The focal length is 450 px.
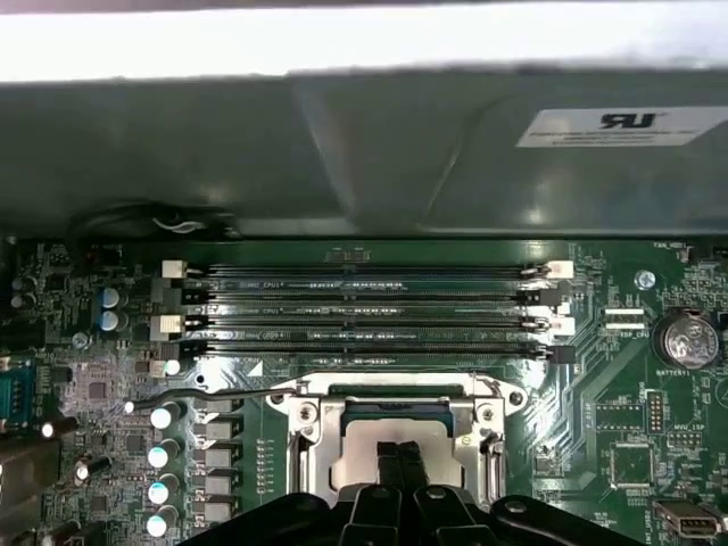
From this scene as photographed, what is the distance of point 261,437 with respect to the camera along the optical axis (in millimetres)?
179

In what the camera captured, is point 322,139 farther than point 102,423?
No

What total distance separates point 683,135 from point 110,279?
0.194m

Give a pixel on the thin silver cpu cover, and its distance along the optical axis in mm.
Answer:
(324, 437), 170 mm

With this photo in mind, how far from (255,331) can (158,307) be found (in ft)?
0.136

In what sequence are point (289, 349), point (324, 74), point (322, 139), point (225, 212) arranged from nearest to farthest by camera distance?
1. point (324, 74)
2. point (322, 139)
3. point (225, 212)
4. point (289, 349)

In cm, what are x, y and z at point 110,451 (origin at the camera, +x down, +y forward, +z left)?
(6.9, 18.1, 10.2)

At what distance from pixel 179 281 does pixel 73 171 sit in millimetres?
70

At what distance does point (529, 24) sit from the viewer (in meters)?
0.056

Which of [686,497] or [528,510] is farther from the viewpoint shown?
[686,497]

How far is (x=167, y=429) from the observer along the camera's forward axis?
180 mm

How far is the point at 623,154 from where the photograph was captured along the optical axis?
0.089 meters

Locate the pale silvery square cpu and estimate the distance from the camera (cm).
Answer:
[386,435], 17.0 cm

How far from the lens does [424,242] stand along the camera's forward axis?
7.10 inches

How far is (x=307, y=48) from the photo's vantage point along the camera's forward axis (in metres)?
0.060

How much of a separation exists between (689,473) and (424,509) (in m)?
0.133

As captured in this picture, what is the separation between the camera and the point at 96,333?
0.184 metres

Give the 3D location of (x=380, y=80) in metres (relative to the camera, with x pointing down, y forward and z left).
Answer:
(-0.028, 0.062, -0.002)

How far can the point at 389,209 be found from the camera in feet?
0.466
